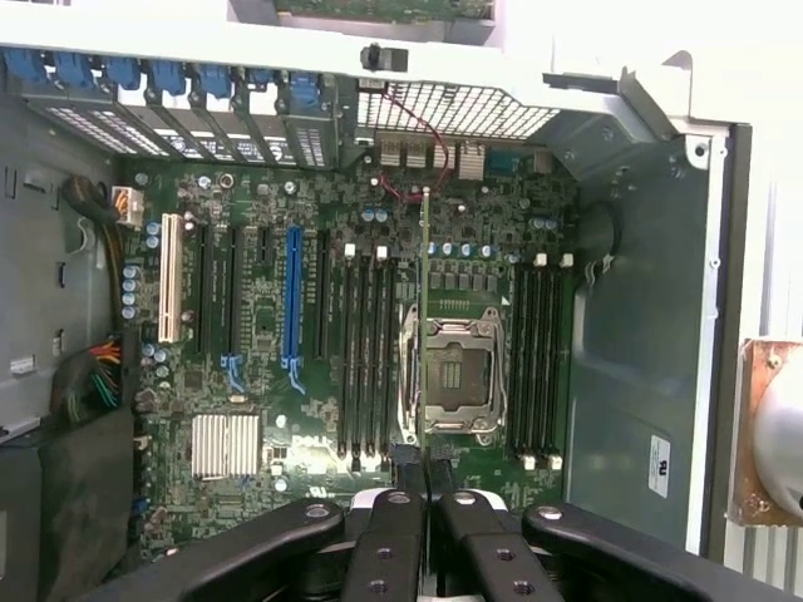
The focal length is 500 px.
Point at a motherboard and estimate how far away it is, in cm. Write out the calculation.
Position in the image: (330, 322)
Edge pixels: (141, 358), (567, 351)
Size in the image = sqrt((567 - 141)**2 + (358 - 351)**2) = 426 px
Real size ~ 30.5 cm
Depth = focal length * real size / size in the image = 500 * 30.5 / 426 = 35.8 cm
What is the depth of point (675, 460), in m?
0.248
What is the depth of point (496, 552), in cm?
8.4
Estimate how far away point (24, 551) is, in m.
0.223
